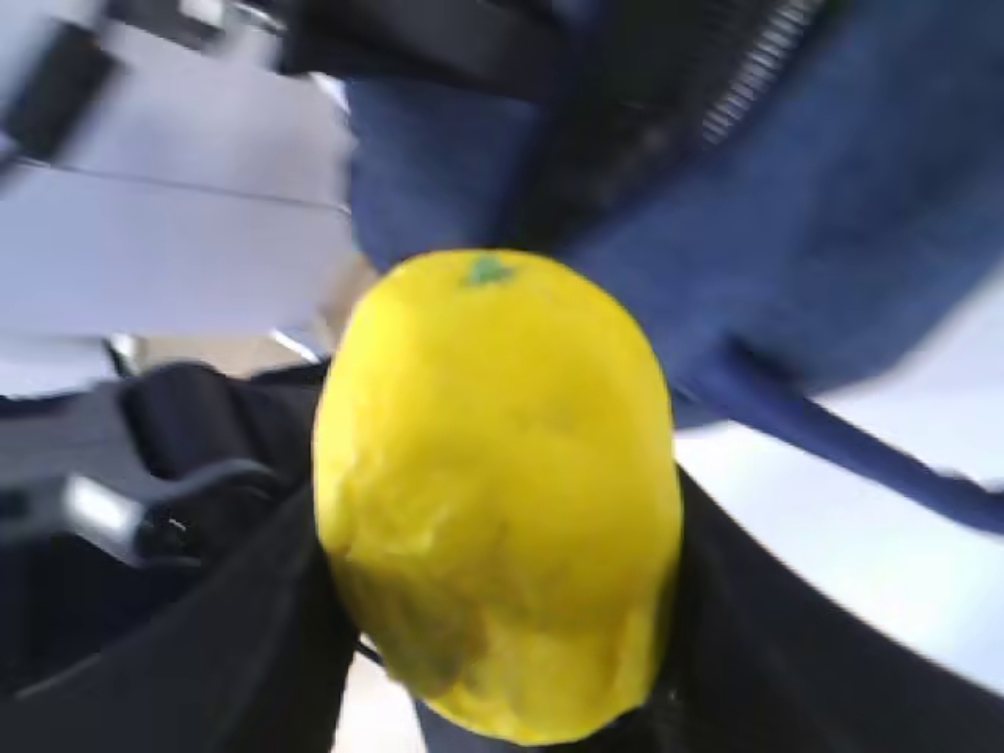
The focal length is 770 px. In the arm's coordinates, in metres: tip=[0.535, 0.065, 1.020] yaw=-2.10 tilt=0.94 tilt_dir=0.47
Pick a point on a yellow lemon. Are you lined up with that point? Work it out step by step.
Yellow lemon: pixel (499, 516)
Going straight down, the gripper lands at: (988, 424)
Error right in the image ≈ 0.030 m (measured in the arm's xy plane; from this camera angle, the point appears left of the landing spot)
Error up in the image ≈ 0.007 m (measured in the arm's xy plane; from this camera angle, the point appears below the landing spot)
Image right, in the arm's axes = (cos(yaw), sin(yaw)) = (cos(-2.10), sin(-2.10)) = (-0.505, -0.863)
Image up, in the arm's axes = (-sin(yaw), cos(yaw)) = (0.863, -0.505)
Move = error right · image right + error up · image up = 0.030 · (-0.505, -0.863) + 0.007 · (0.863, -0.505) = (-0.009, -0.029) m
New position = tip + move = (0.535, 0.065) + (-0.009, -0.029) = (0.526, 0.036) m
Length of the move = √((-0.009)² + (-0.029)²) = 0.030 m
Lined up (within 0.02 m)? 0.030 ≥ 0.02, so no
